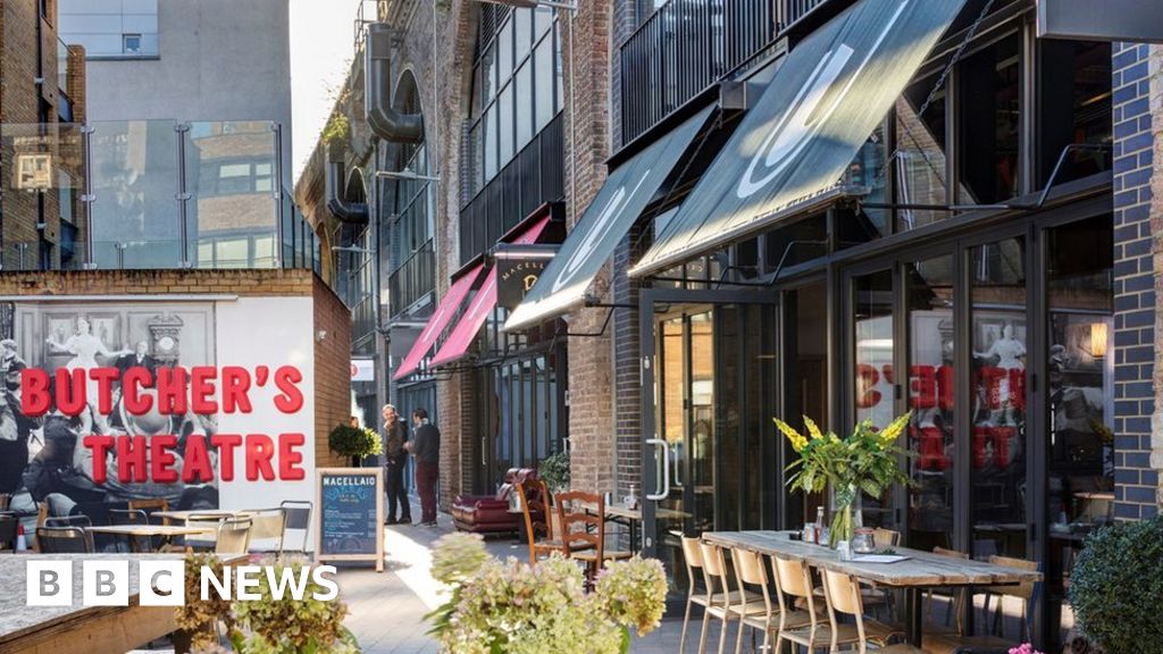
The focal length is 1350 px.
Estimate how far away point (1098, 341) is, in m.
6.418
